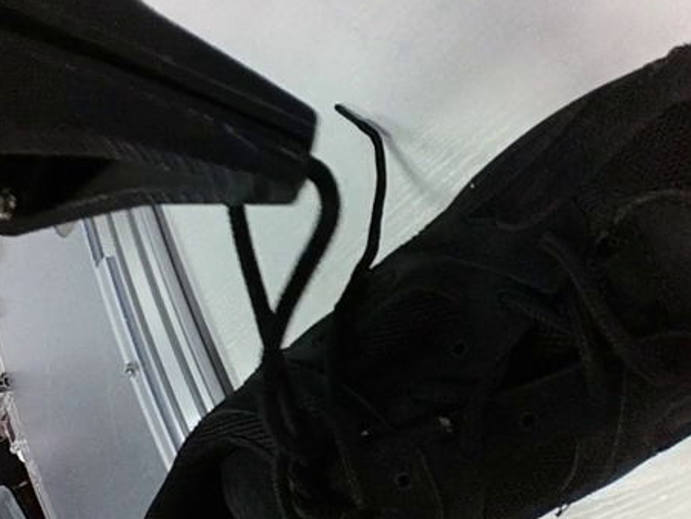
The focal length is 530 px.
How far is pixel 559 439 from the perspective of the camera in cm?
10.5

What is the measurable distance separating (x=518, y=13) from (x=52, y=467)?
0.659 meters

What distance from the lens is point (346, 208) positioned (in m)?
0.235

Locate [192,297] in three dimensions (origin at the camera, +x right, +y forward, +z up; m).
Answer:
(-0.095, 0.319, -0.023)

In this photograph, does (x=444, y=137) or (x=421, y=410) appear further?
(x=444, y=137)

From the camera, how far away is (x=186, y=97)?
0.254 feet

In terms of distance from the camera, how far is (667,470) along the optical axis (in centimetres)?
15.2

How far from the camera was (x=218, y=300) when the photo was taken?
30.3 centimetres

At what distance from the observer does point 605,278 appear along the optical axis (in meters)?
0.102

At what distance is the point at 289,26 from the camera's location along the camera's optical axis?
250 mm

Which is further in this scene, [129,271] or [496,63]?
[129,271]

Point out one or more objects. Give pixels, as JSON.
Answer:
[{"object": "thin black lace", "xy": [381, 185]}]

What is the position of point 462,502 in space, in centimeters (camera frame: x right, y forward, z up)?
(2.6, 11.0, -5.5)

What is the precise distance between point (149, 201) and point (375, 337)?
0.066 m

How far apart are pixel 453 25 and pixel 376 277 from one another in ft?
0.367

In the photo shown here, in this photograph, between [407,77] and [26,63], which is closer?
[26,63]

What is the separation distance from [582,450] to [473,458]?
0.083ft

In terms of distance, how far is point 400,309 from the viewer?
133mm
